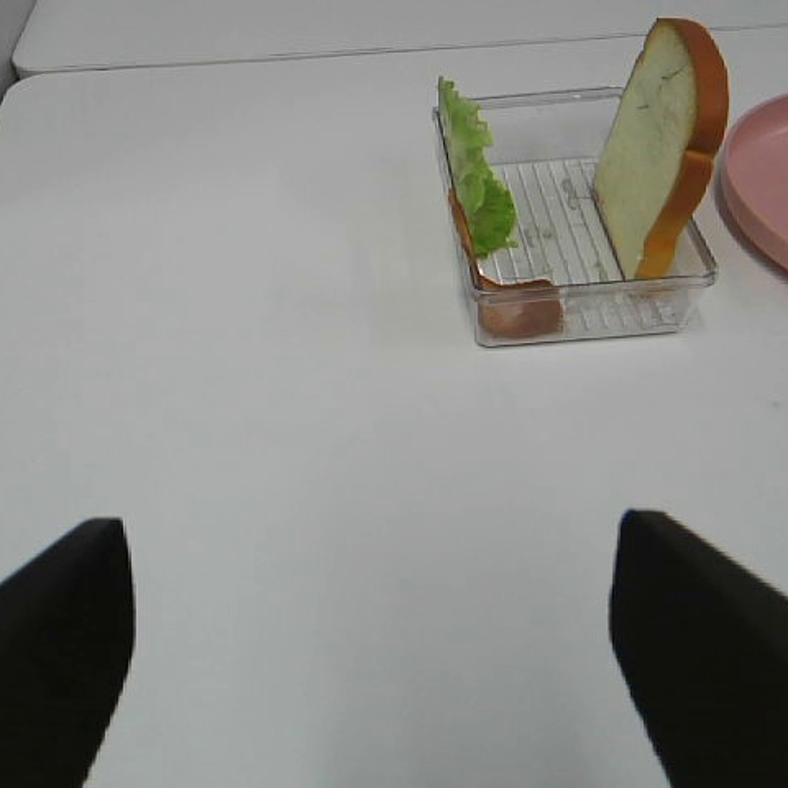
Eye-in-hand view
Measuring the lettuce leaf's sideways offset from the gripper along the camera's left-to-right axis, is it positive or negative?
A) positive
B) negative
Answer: A
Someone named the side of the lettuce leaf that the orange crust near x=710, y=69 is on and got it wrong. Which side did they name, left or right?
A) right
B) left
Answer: B
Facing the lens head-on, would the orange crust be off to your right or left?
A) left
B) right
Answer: A
